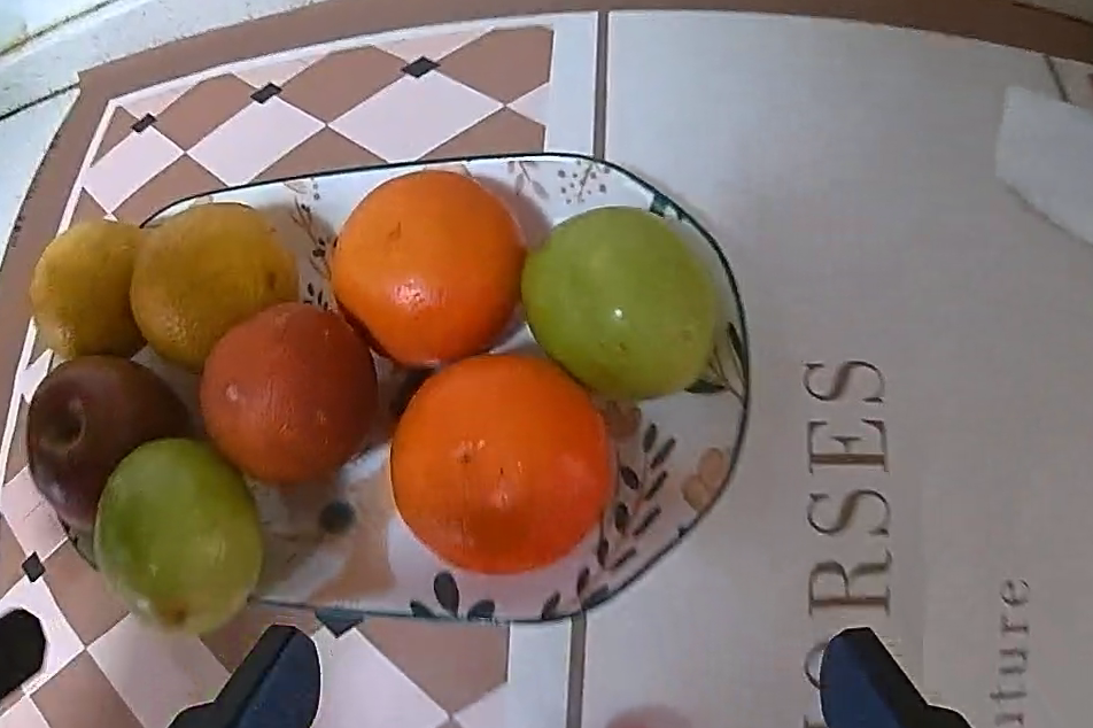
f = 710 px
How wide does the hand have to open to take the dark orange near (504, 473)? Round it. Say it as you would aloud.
Two inches
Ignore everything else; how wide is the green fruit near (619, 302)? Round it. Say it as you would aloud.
Two inches
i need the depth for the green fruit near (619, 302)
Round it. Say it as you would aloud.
Seven inches
